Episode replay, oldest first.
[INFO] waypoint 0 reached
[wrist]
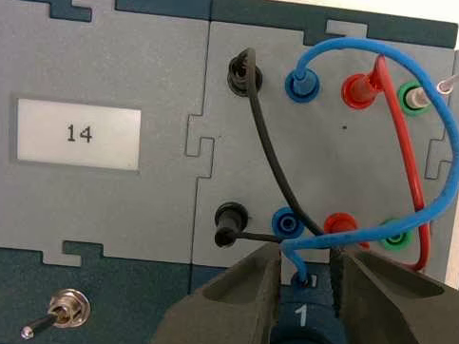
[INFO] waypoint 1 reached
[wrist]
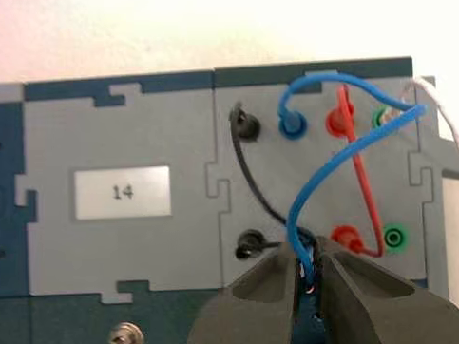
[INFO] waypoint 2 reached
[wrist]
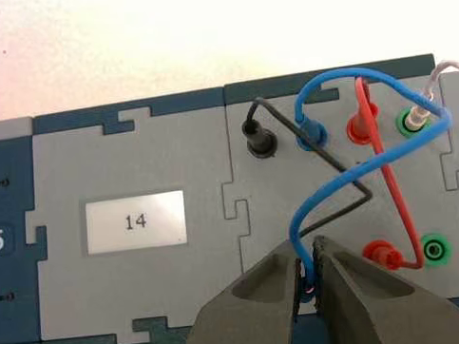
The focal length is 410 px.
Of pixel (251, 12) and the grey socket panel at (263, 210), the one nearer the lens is the grey socket panel at (263, 210).
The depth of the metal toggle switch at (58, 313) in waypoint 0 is 17.4 cm.
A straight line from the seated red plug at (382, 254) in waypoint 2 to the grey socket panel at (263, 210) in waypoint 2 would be 5.6 cm long.
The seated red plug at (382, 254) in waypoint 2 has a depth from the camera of 16.6 cm.
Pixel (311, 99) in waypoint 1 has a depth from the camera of 19.9 cm.
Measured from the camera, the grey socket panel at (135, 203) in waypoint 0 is 17.3 cm away.
